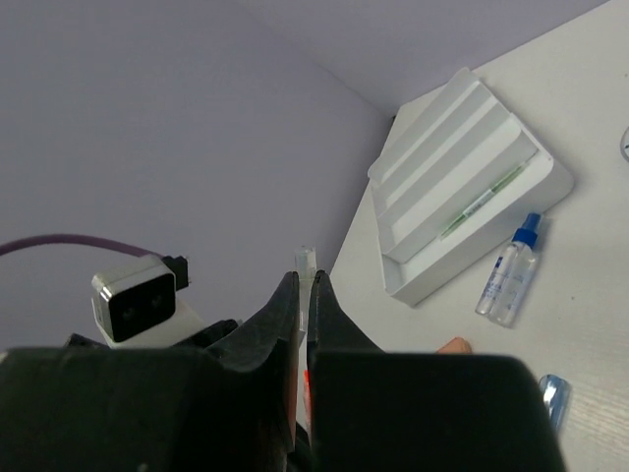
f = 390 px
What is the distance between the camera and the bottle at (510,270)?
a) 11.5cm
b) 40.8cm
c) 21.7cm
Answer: b
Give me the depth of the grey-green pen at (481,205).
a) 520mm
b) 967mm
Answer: a
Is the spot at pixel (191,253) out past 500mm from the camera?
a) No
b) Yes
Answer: b
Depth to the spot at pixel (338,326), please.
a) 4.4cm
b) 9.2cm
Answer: b
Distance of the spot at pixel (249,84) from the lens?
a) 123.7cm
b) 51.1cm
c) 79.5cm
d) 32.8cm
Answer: c
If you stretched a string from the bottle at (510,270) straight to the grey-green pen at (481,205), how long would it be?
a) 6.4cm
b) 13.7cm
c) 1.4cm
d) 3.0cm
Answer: b
